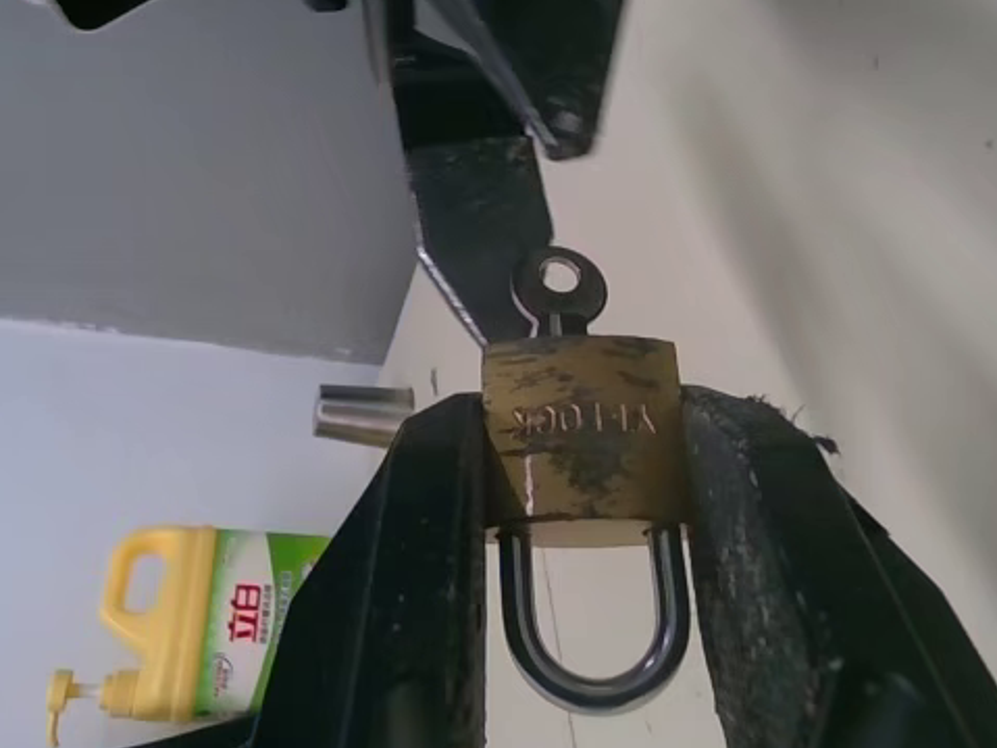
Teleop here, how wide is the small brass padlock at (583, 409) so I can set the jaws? 2.1 centimeters
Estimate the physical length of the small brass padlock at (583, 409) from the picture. 5.7 centimeters
